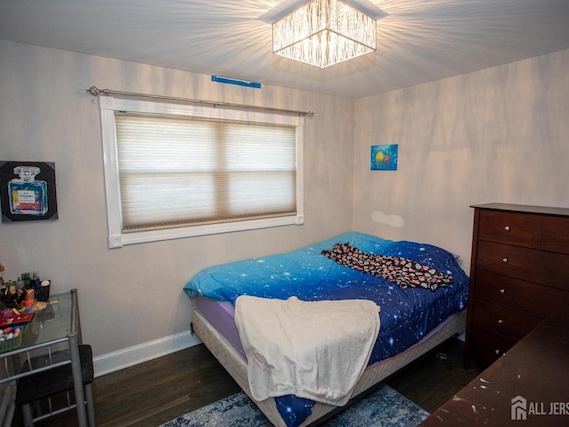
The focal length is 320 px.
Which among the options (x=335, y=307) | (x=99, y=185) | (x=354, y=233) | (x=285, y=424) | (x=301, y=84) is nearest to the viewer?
(x=285, y=424)

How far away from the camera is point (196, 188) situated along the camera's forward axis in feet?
9.43

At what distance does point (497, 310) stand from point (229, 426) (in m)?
2.01

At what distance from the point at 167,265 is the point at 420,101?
2.84 m

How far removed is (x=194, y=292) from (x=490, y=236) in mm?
2379

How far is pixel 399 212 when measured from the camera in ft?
11.2

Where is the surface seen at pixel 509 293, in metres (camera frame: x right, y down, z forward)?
(1.60, 0.57, 2.18)

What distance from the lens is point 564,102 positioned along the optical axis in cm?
220

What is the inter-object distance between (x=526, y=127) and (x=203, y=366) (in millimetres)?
3204

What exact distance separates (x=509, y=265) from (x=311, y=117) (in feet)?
7.57

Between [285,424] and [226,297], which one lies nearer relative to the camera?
[285,424]

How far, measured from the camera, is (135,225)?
104 inches

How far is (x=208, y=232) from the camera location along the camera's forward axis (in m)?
2.95

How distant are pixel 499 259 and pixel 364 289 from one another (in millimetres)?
983

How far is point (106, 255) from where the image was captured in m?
2.53

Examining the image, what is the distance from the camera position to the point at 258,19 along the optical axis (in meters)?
1.78

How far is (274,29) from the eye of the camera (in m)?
1.77

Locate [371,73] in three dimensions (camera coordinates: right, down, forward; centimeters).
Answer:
(76, -122, 273)

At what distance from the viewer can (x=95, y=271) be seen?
2494 millimetres

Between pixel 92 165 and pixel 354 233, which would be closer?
pixel 92 165

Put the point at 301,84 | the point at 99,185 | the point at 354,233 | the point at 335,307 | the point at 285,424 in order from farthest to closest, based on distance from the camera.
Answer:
the point at 354,233, the point at 301,84, the point at 99,185, the point at 335,307, the point at 285,424

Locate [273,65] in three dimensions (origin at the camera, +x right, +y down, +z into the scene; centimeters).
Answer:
(-8, -118, 254)
